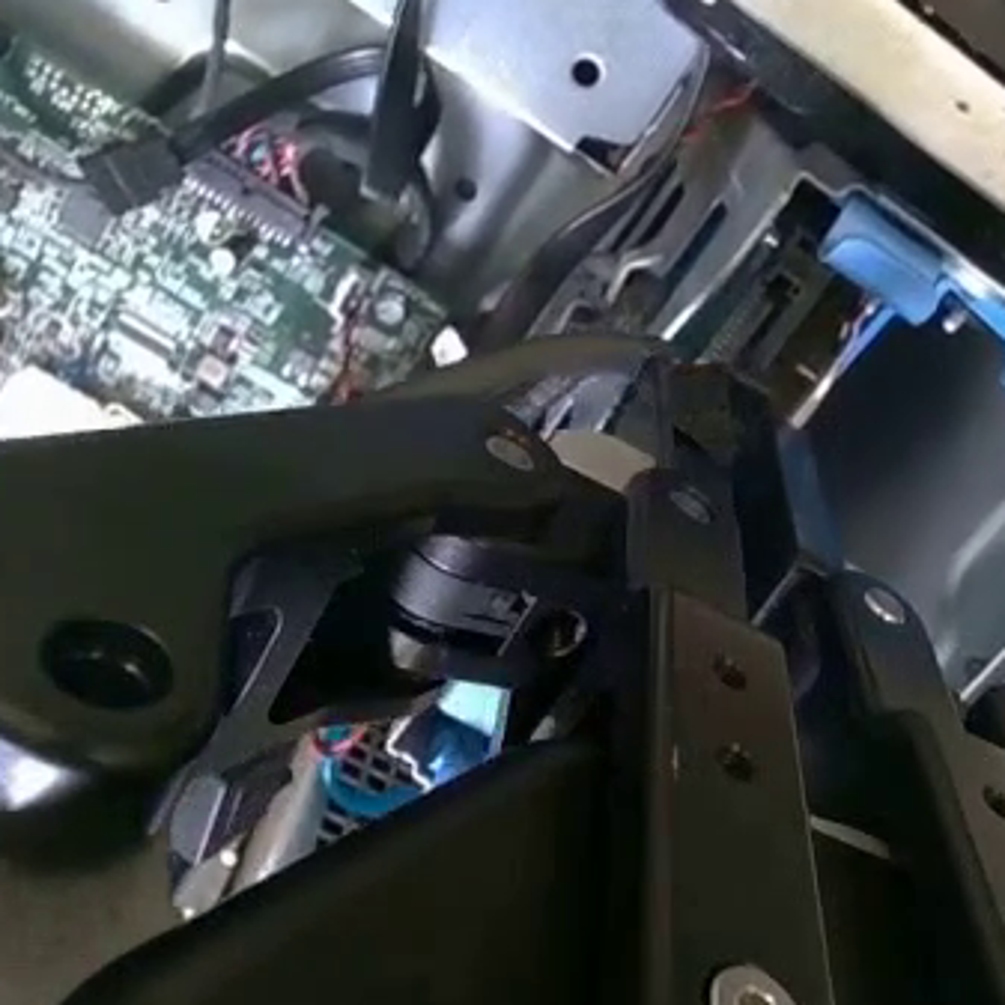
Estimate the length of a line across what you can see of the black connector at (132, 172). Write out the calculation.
True span ≈ 2.0 cm
Edges: (90, 190), (176, 155)
Span in the image = √((176 − 90)² + (190 − 155)²) = 93 px
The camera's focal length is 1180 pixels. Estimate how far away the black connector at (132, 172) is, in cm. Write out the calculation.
Depth = focal length × true span / span in the image = 1180 × 2.0 / 93 = 25.4 cm
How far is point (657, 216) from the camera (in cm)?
20.3
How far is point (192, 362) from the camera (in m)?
0.301
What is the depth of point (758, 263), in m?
0.163
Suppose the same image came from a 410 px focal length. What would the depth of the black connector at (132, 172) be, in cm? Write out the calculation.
Depth = focal length × true span / span in the image = 410 × 2.0 / 93 = 8.8 cm
